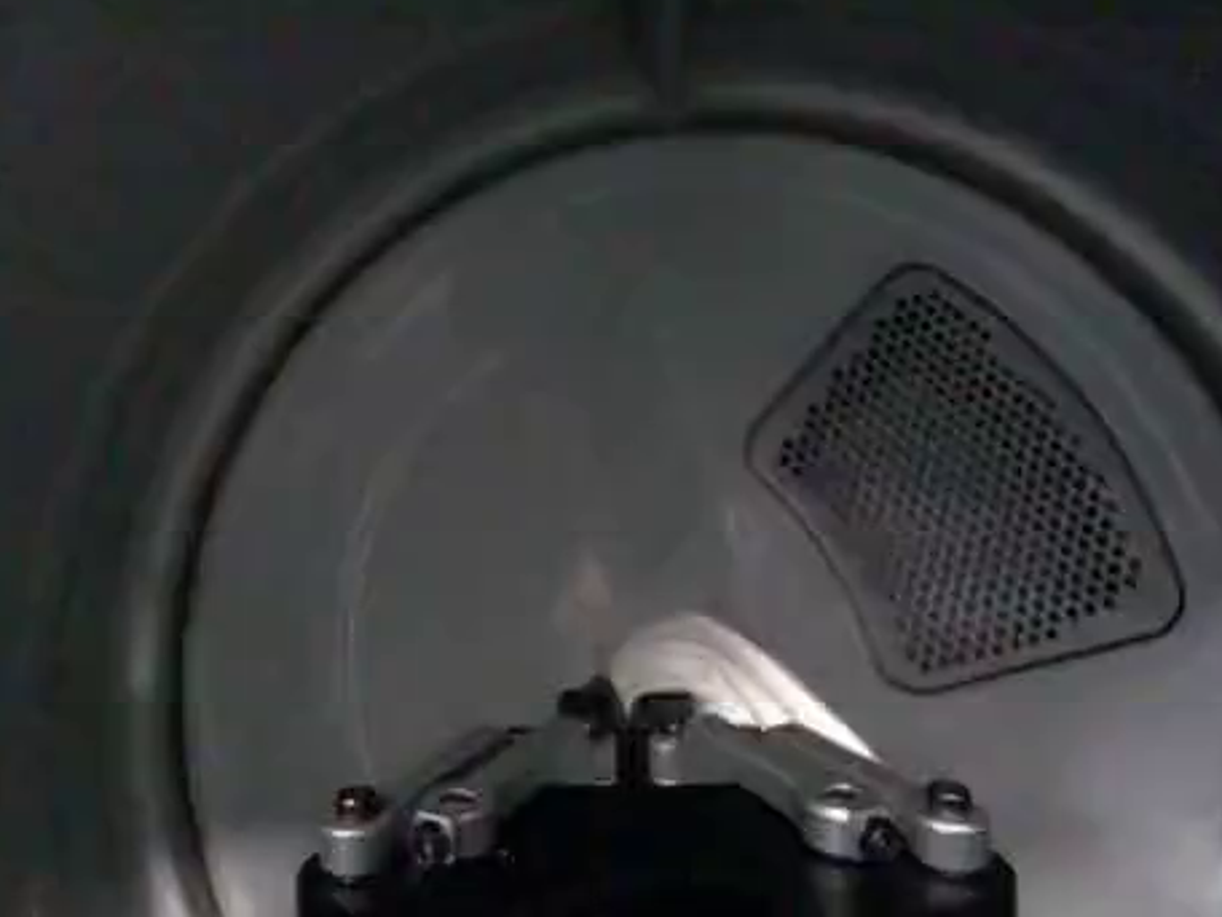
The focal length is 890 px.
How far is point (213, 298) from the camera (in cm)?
49.5
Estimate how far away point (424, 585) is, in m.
0.545
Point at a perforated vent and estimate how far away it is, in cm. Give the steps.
Location: (933, 449)
Edge pixels: (851, 321), (1061, 655)
Apparent size = sqrt((1061 - 851)**2 + (655 - 321)**2) = 395 px
Real size ~ 22.1 cm
Distance from the camera = focal length * real size / apparent size = 890 * 22.1 / 395 = 49.8 cm
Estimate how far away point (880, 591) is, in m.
0.513
